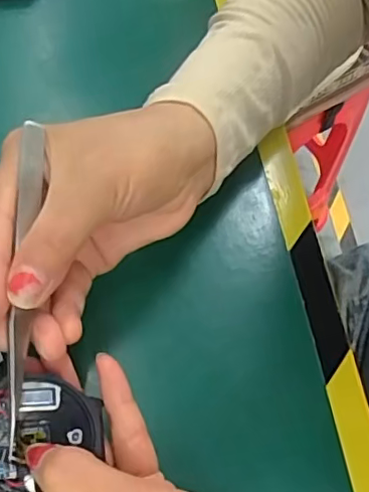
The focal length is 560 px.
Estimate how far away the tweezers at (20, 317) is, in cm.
21.7
